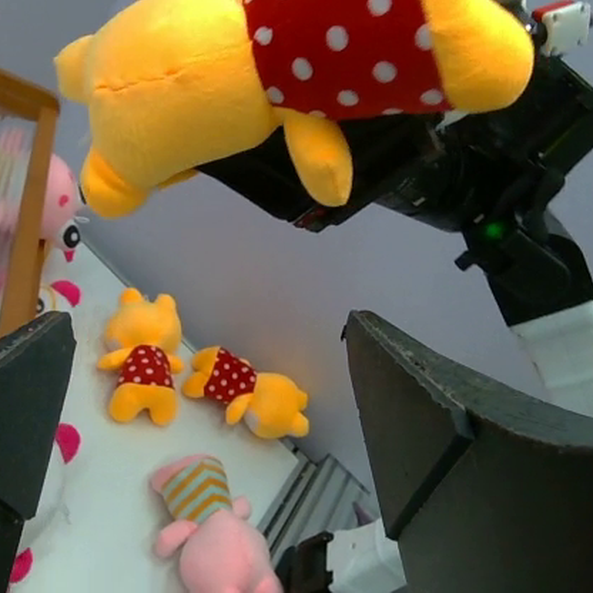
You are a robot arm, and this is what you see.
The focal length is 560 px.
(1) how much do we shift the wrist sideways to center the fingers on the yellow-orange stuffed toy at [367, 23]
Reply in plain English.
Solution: The horizontal offset in the image from the tool tip to the yellow-orange stuffed toy at [367, 23] is 5.7 centimeters to the right.
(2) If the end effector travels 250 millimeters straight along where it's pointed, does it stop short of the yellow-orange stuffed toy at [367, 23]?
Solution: no
